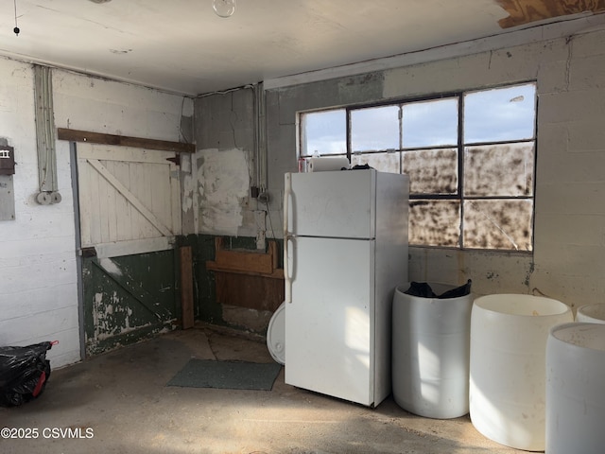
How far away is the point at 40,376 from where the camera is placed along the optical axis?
3074mm

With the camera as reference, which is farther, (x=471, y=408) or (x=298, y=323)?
(x=298, y=323)

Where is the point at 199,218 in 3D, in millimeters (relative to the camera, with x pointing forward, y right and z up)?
(4719, -1110, 87)

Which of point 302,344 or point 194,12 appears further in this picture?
point 302,344

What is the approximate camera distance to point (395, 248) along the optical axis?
10.1ft

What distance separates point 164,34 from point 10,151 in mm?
1501

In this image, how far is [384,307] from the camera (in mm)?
2941

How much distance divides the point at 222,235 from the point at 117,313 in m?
1.24

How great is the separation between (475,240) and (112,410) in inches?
110

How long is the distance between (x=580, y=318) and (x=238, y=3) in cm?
255

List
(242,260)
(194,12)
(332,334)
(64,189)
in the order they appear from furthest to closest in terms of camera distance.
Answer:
(242,260) > (64,189) > (332,334) > (194,12)

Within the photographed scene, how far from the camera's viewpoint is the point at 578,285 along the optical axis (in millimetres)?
2752

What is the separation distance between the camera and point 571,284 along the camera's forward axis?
2775 mm

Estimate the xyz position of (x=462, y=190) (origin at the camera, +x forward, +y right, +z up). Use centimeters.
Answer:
(317, 116, 26)

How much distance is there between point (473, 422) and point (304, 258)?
1.46 meters

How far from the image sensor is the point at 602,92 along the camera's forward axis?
2.62 m

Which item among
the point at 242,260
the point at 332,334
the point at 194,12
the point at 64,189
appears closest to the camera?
the point at 194,12

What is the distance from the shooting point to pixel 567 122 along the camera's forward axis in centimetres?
273

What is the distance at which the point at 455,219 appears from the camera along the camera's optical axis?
3.22 metres

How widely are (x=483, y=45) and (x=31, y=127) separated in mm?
3414

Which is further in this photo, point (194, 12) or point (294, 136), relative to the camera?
point (294, 136)

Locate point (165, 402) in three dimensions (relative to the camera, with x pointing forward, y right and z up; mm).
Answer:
(3062, -959, -1232)

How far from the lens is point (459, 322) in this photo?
9.01 feet
